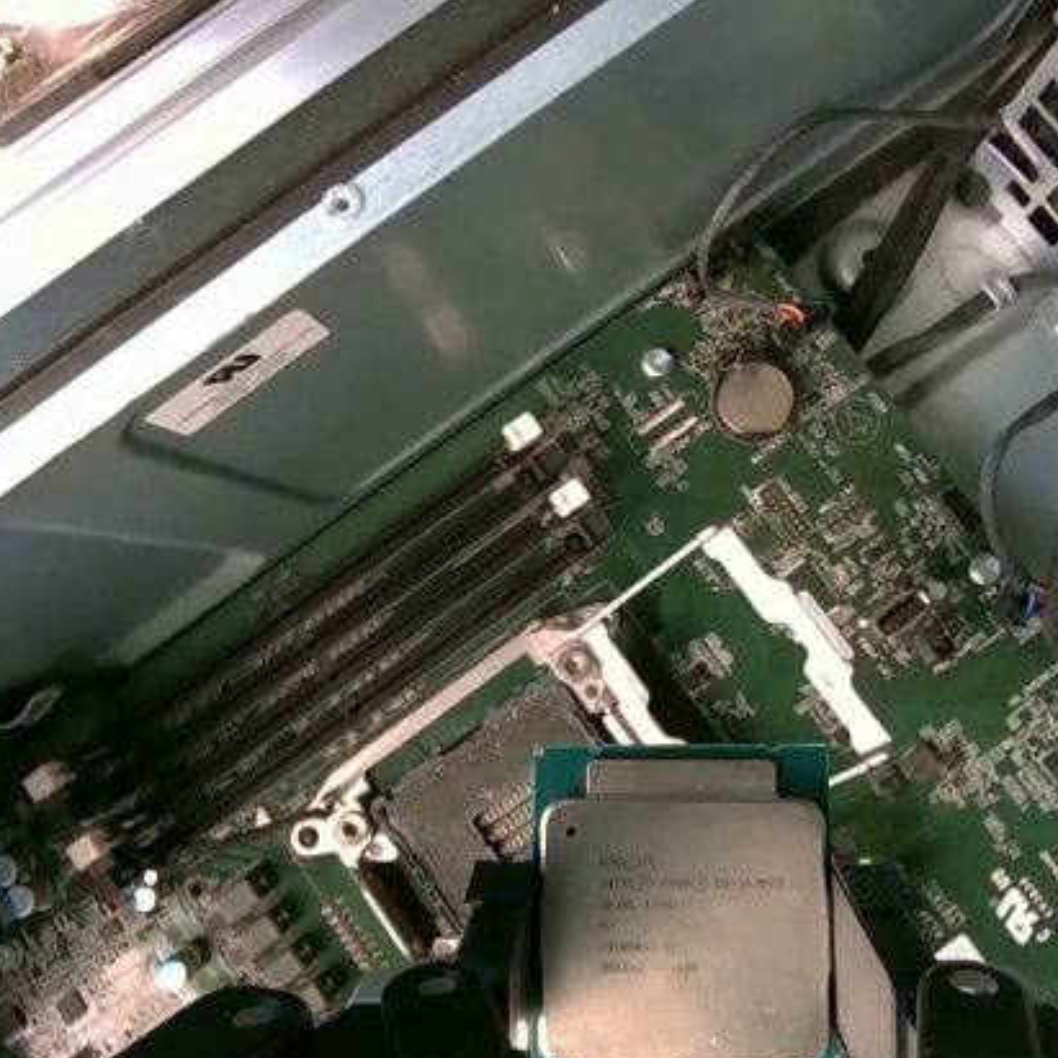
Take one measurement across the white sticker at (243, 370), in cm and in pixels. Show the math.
Real span ≈ 3.0 cm
Edges: (163, 428), (314, 320)
Apparent span = √((314 − 163)² + (428 − 320)²) = 186 px
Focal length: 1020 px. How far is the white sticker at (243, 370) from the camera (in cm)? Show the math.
Depth = focal length × real span / apparent span = 1020 × 3.0 / 186 = 16.5 cm
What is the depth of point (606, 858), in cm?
14.5
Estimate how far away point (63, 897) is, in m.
0.262
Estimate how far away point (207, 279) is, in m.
0.126
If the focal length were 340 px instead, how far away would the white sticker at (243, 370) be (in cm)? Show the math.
Depth = focal length × real span / apparent span = 340 × 3.0 / 186 = 5.5 cm
